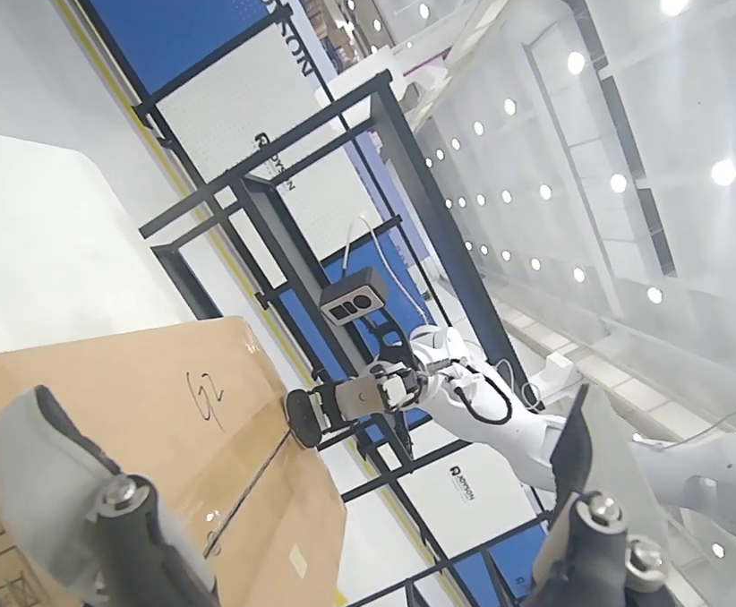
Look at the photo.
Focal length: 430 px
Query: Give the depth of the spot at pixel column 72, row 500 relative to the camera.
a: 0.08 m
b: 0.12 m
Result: a
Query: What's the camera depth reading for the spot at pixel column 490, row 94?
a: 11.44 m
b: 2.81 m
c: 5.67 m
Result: c
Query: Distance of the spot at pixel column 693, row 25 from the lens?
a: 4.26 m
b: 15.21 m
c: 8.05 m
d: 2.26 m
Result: a
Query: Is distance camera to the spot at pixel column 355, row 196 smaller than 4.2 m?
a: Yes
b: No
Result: a
